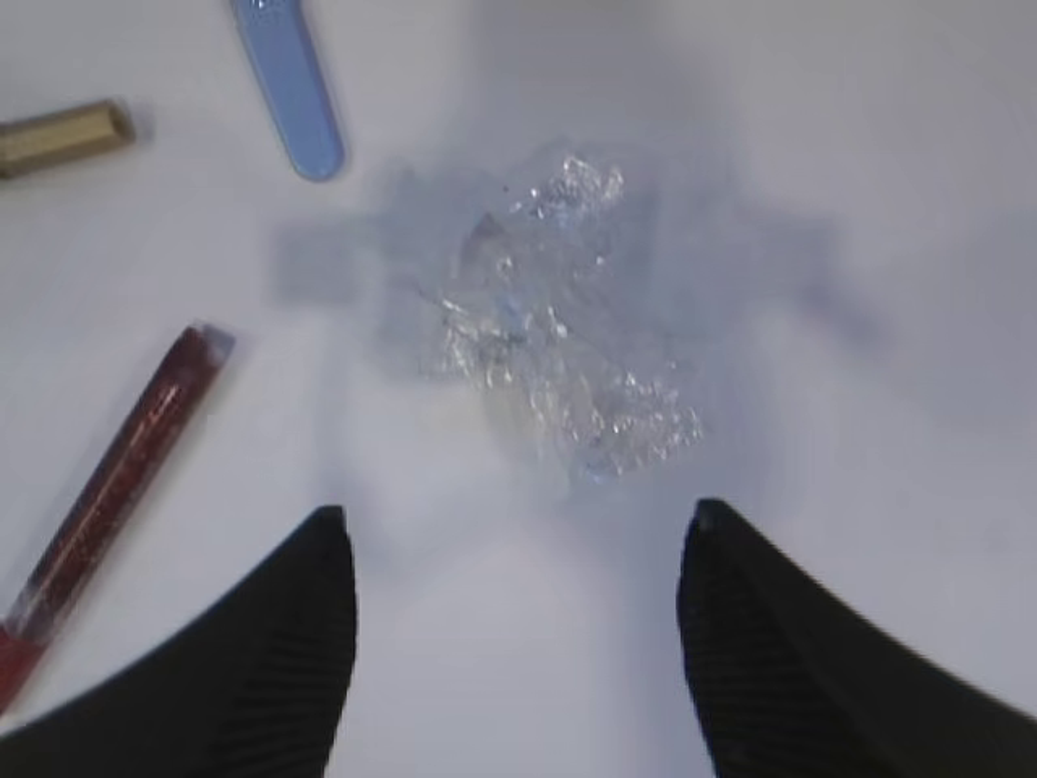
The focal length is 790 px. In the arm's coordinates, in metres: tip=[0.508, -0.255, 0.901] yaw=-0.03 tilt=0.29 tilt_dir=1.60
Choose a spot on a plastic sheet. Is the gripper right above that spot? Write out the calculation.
Plastic sheet: at (545, 341)
Going straight down, the gripper lands at: (512, 390)
Offset right in the image ≈ 0.010 m
Offset up in the image ≈ 0.015 m
Image right, in the arm's axes = (cos(yaw), sin(yaw)) = (cos(-0.03), sin(-0.03)) = (1.000, -0.030)
Image up, in the arm's axes = (-sin(yaw), cos(yaw)) = (0.030, 1.000)
Move = offset right × image right + offset up × image up = 0.010 × (1.000, -0.030) + 0.015 × (0.030, 1.000) = (0.010, 0.015) m
Goal = tip + move = (0.508, -0.255) + (0.010, 0.015) = (0.518, -0.240) m
Length of the move = √(0.010² + 0.015²) = 0.018 m
Lined up (within 0.02 m)? 0.018 < 0.02, so yes
